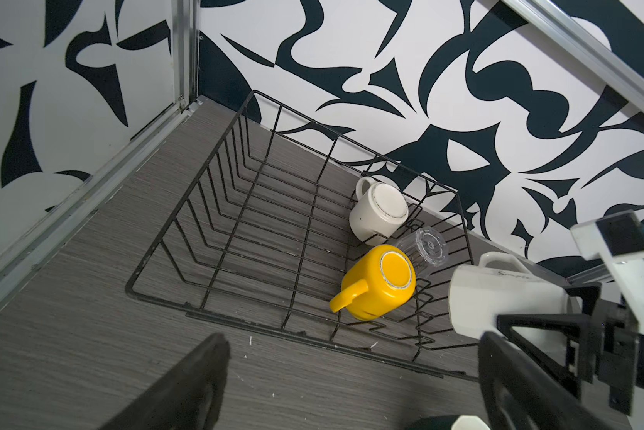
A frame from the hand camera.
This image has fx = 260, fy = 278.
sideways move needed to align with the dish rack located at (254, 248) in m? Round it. left 0.15 m
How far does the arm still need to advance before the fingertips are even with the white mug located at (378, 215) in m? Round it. approx. 0.31 m
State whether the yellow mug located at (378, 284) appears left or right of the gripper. right
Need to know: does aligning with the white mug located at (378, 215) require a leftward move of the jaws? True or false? false
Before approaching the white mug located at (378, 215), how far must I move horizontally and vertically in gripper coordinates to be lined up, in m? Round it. right 0.05 m / down 0.12 m
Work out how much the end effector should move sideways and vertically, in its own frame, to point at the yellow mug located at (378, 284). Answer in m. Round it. right 0.04 m / down 0.15 m
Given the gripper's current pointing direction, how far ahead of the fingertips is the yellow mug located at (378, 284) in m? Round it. approx. 0.19 m
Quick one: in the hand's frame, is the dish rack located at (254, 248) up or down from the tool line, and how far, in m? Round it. down 0.15 m
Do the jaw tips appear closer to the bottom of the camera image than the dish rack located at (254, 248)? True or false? true
